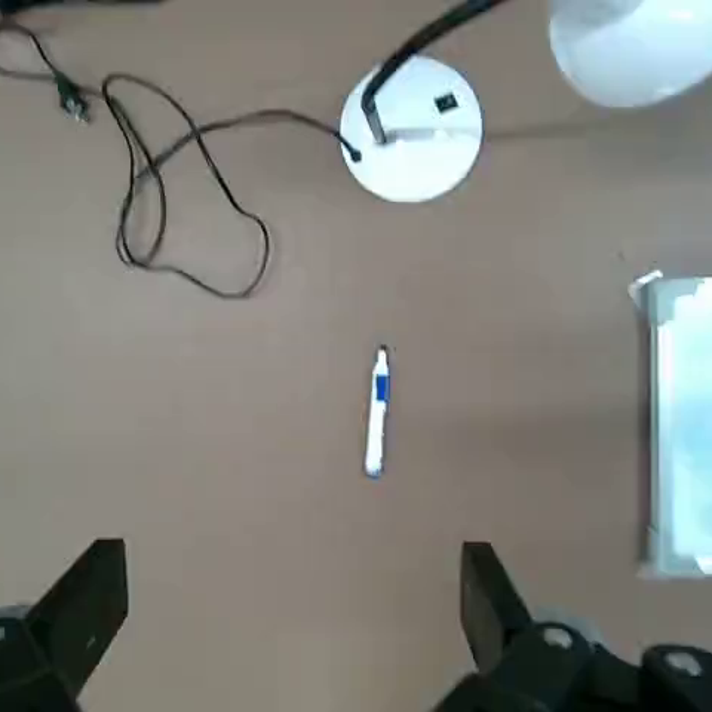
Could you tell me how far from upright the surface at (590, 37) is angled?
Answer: 31 deg
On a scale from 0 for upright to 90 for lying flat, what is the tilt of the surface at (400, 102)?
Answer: 88 deg
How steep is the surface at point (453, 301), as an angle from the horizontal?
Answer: 0 deg
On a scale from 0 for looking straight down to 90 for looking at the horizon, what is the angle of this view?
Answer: 4 deg
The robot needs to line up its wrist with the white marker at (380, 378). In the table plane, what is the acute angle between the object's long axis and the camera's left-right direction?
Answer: 86 deg
